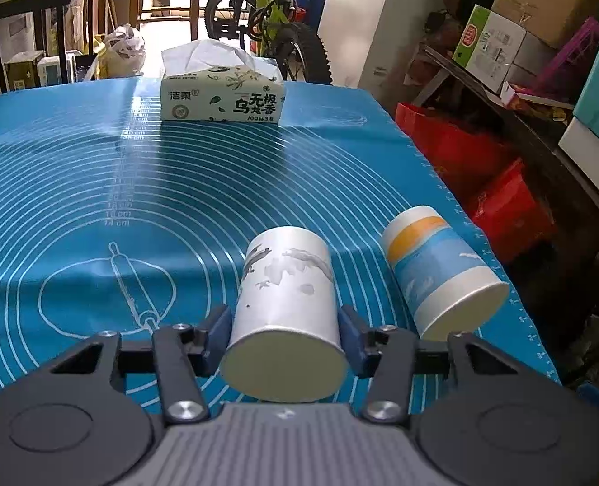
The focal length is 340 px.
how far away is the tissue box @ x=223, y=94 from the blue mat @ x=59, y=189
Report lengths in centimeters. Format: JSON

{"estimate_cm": 18.9}

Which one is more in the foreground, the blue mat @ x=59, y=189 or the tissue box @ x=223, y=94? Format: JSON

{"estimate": "blue mat"}

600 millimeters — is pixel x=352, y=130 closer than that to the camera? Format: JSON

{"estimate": true}

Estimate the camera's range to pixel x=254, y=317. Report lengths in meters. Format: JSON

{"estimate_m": 0.128}

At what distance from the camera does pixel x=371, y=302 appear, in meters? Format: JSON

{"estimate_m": 0.236}

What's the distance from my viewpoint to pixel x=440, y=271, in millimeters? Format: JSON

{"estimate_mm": 190}

